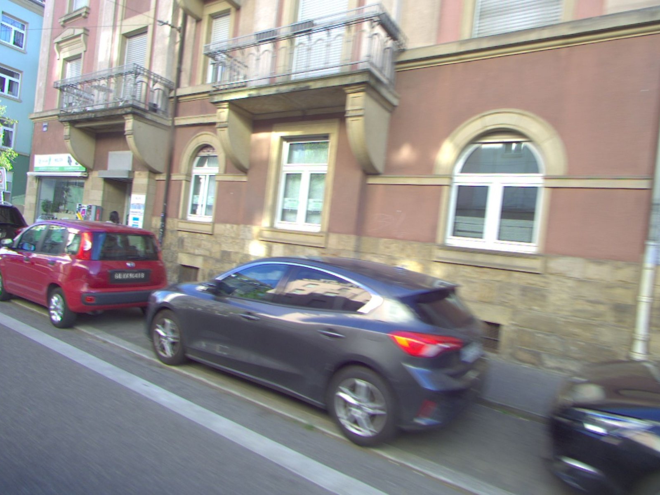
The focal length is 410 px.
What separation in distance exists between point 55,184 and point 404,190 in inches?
603

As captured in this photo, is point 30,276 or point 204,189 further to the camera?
point 204,189

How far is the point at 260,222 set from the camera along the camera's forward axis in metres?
9.15

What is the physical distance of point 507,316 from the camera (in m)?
6.31

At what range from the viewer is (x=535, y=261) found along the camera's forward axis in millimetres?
6137

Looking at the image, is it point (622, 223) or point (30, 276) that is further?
point (30, 276)

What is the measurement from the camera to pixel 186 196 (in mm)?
11148

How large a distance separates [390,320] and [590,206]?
427cm

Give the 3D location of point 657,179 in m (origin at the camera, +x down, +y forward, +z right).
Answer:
(-0.89, 5.38, 4.47)

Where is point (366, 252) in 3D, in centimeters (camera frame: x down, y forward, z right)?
(10, 787, 71)

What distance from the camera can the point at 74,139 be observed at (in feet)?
42.4

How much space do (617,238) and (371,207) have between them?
13.2 feet

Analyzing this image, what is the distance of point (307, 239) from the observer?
27.3 ft

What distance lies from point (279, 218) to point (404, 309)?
20.1ft

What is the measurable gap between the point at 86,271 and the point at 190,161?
5.79m

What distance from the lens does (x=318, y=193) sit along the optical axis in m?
8.89

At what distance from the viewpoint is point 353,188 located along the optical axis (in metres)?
7.83

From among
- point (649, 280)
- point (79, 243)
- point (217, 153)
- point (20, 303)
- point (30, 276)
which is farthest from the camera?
point (217, 153)

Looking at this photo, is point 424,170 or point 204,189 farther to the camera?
point 204,189

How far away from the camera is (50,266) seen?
626 cm

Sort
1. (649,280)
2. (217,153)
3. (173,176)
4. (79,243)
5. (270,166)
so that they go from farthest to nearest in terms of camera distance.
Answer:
(173,176) → (217,153) → (270,166) → (79,243) → (649,280)

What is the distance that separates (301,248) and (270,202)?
1.35m

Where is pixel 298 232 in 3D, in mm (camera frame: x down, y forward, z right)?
(-299, 8467, -652)
